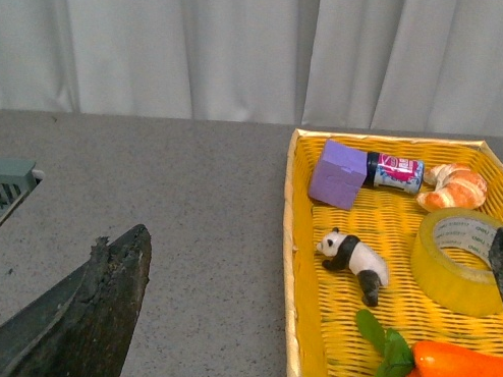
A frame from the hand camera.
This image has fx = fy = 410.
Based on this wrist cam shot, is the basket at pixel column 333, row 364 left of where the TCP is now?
no
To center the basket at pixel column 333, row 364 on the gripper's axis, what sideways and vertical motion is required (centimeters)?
It's 3.7 cm right and 25.7 cm down in the gripper's frame.
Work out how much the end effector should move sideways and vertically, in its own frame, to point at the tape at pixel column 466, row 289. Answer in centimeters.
The alignment correction needed for the tape at pixel column 466, row 289 in the gripper's frame is 17.2 cm right and 23.2 cm down.
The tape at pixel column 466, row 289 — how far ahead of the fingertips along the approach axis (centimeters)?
Still 20.0 cm.
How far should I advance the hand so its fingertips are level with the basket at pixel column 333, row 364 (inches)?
Around 5.5 in forward.
